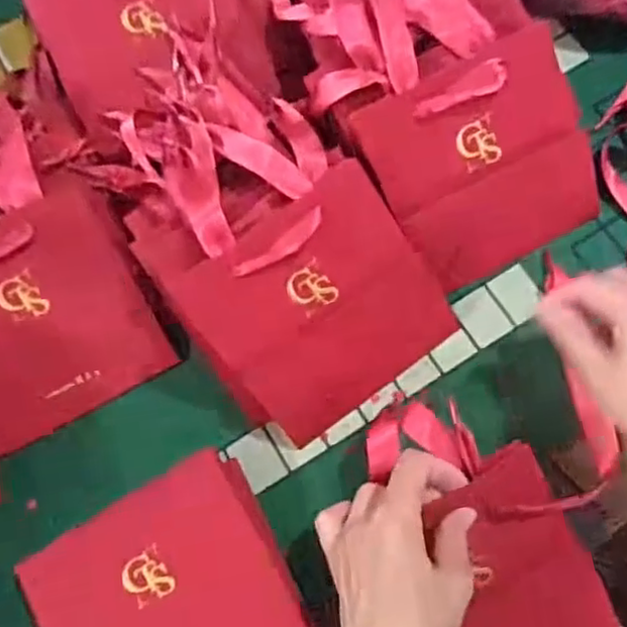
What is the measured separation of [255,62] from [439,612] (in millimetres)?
406

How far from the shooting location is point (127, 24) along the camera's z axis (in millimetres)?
522

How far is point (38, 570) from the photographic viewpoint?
0.432 meters

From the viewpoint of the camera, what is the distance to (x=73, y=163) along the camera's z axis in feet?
1.623

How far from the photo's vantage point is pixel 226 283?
41.8 centimetres

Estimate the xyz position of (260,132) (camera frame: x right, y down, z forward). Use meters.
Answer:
(-0.029, -0.116, 0.458)

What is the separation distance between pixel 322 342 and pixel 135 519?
0.526 ft

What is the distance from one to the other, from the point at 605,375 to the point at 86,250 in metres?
0.351

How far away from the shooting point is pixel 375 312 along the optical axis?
45.0 cm

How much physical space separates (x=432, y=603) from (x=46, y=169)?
0.374 metres

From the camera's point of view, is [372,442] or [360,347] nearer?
[372,442]

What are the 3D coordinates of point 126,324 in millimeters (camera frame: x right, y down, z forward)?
(-126, 10, 501)

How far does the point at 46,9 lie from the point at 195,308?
25.7 cm

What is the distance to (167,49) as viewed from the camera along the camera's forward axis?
1.697 ft

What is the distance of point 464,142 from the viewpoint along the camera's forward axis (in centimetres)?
43.9

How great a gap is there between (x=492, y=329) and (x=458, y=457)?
10.7 centimetres

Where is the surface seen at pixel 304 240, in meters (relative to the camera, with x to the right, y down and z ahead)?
(-0.001, -0.043, 0.423)

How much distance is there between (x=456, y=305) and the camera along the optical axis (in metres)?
0.473

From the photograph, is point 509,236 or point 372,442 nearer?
point 372,442

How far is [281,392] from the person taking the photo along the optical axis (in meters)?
0.446
